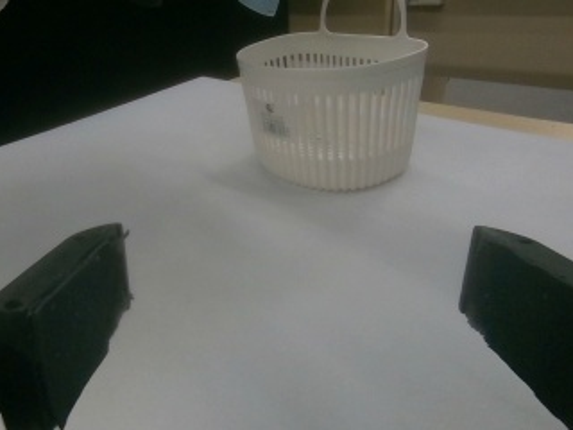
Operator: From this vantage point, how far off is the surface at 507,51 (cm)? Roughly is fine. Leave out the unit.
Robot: 136
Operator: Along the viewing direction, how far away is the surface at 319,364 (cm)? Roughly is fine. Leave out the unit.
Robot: 20
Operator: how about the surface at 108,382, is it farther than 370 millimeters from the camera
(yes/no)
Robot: no
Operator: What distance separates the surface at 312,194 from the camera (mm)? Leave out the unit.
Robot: 328
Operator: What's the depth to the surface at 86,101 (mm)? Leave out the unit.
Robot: 631
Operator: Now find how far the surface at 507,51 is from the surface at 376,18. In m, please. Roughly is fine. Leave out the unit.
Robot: 0.45
